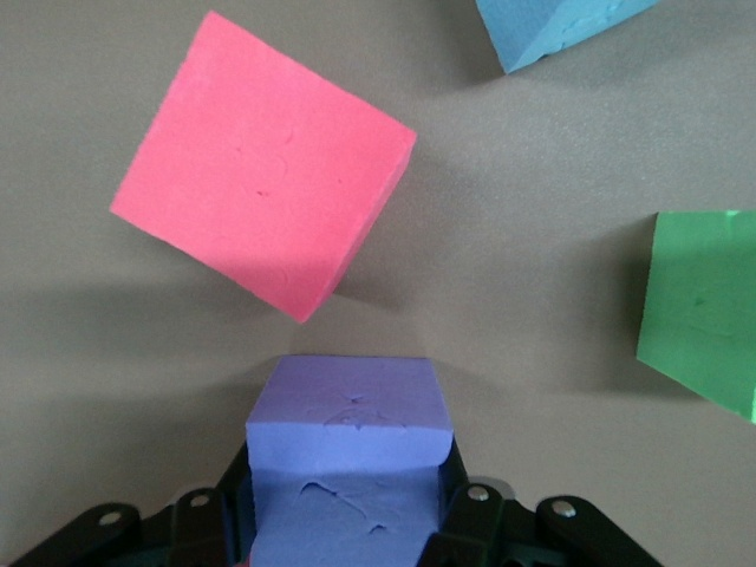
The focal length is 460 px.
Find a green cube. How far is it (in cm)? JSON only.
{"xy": [699, 313], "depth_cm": 14.7}
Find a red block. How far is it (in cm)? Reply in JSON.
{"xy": [264, 171], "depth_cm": 11.8}
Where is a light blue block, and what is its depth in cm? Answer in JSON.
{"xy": [528, 30], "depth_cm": 13.8}
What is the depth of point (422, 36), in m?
0.170
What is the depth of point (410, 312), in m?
0.184
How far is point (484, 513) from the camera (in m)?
0.106
